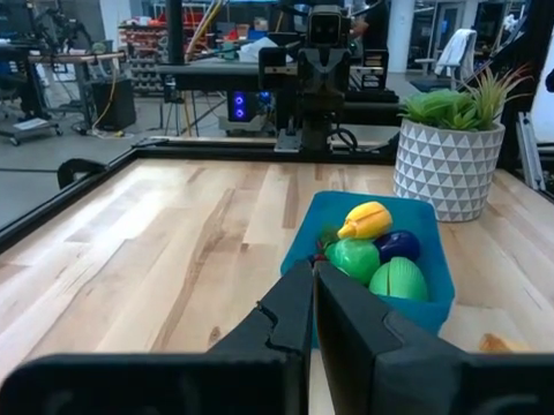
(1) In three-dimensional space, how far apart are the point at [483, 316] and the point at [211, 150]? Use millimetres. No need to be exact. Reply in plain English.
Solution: Somewhere around 561 millimeters.
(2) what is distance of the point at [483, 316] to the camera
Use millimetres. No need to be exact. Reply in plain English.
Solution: I'd estimate 357 millimeters.
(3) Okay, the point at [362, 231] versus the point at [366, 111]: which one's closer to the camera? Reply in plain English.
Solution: That would be the point at [362, 231].
